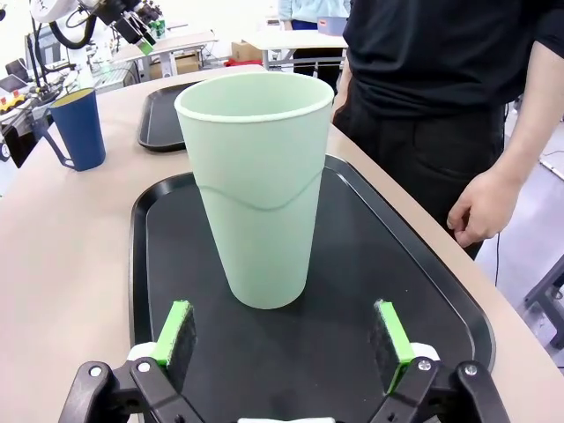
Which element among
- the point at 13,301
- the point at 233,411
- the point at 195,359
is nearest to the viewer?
the point at 233,411

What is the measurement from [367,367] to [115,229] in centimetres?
29.8

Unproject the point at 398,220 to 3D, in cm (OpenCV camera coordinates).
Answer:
(11.7, 0.2, 31.0)

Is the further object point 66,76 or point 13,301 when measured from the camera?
point 66,76

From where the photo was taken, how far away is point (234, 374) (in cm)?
20.4

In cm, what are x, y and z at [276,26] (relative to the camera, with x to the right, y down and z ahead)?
(-10.3, -279.4, 406.5)

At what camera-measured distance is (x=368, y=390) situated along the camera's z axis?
0.19m

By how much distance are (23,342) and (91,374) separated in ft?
0.79

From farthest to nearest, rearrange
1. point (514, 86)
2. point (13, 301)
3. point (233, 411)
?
point (514, 86) > point (13, 301) > point (233, 411)

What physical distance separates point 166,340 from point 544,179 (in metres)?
2.88

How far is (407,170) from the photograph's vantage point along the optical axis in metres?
0.45

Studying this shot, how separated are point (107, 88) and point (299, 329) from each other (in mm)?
1754

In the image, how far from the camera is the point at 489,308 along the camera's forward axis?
0.767 feet

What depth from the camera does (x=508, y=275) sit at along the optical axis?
4.247 ft

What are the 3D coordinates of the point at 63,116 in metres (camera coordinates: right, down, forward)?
(-0.316, -0.147, 0.365)

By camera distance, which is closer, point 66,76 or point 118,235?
point 118,235

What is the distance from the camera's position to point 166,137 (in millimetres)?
500

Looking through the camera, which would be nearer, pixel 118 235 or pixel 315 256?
pixel 315 256

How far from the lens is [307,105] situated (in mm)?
184

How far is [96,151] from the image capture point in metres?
0.43

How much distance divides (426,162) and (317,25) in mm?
1431

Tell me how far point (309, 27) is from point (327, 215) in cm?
176.6

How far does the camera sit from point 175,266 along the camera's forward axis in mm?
284
